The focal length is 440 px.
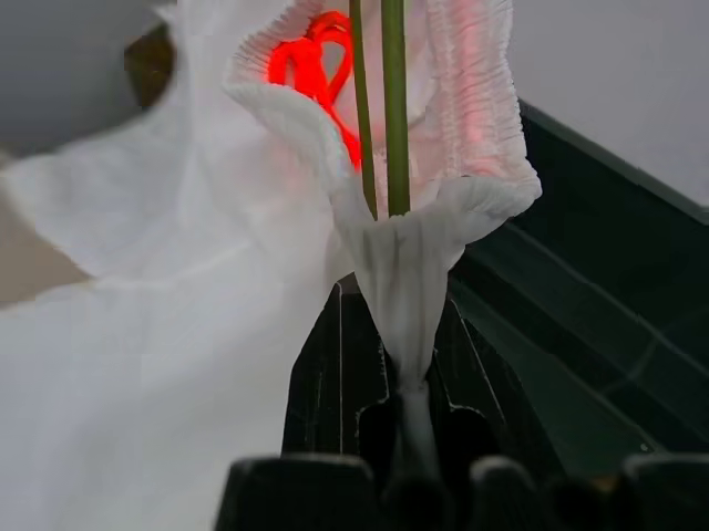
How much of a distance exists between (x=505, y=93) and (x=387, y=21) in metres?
0.036

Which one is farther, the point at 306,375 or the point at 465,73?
the point at 465,73

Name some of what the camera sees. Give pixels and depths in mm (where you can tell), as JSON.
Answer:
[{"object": "wire hanger", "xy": [393, 112]}, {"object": "gathered waistband", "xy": [476, 121], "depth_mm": 96}]

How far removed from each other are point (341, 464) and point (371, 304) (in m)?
0.025

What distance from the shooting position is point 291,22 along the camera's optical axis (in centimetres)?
12.8

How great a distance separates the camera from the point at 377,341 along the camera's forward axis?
67 mm

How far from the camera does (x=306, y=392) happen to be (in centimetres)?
6.2

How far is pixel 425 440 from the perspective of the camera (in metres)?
0.063

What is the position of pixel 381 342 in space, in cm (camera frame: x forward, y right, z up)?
(6.7, 0.5, -1.2)

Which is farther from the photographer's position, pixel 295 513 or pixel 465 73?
pixel 465 73

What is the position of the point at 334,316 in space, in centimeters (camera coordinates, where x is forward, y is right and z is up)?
(7.1, -0.2, -0.9)

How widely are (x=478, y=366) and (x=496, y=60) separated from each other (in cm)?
6.9

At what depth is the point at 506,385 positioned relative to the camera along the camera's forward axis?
6.4 cm

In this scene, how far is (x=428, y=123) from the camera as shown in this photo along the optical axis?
0.103m

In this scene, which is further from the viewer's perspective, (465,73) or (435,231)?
(465,73)

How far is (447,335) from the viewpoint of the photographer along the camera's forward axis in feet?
0.224

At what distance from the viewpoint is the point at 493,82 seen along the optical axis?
96 millimetres
